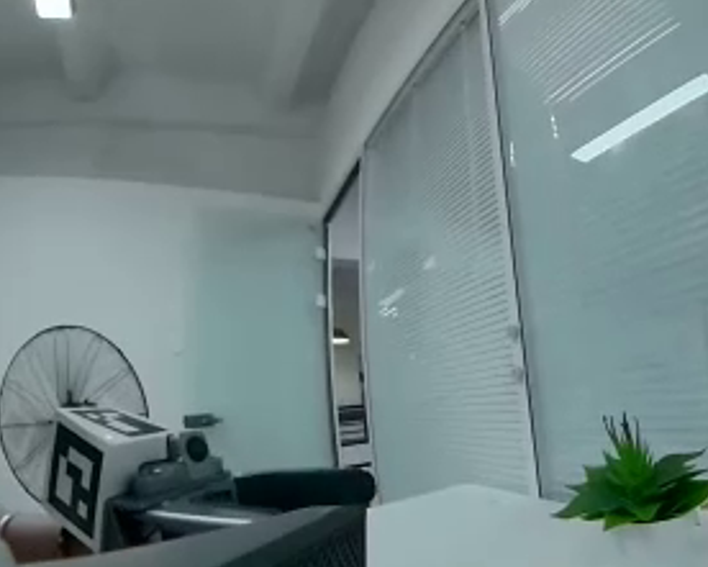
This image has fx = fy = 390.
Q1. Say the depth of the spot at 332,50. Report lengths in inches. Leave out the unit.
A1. 110.4

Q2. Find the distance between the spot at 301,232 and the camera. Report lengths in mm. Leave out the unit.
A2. 2852

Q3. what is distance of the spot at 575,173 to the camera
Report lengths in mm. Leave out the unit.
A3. 671

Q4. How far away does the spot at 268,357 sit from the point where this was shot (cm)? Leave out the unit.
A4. 254.3

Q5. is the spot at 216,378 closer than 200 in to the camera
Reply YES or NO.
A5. YES

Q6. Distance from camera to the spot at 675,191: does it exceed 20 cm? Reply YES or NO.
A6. YES

